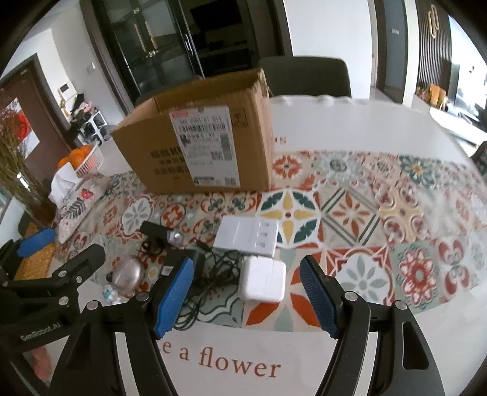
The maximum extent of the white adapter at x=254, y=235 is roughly 7.5 cm.
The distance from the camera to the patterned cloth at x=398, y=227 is 20.1 cm.
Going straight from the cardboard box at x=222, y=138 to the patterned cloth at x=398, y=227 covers 26.8 cm.
